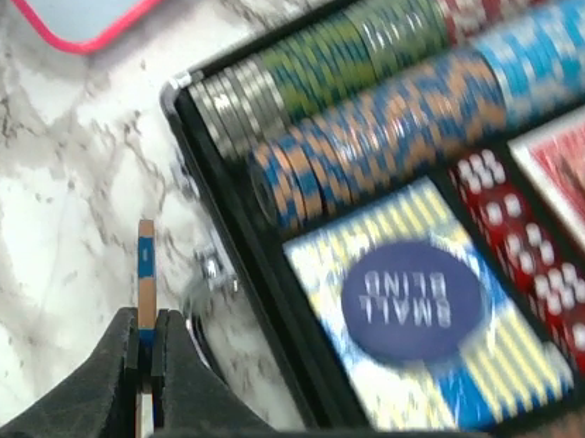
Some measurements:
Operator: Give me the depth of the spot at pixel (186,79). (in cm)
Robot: Looks like 29 cm.
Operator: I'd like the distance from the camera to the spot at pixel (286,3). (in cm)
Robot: About 35 cm from the camera.
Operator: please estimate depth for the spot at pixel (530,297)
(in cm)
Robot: The depth is 24 cm.
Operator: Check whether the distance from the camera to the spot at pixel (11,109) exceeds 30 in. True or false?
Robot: false
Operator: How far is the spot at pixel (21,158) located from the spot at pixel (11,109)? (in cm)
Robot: 4 cm or so.
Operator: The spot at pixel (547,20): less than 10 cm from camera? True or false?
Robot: false
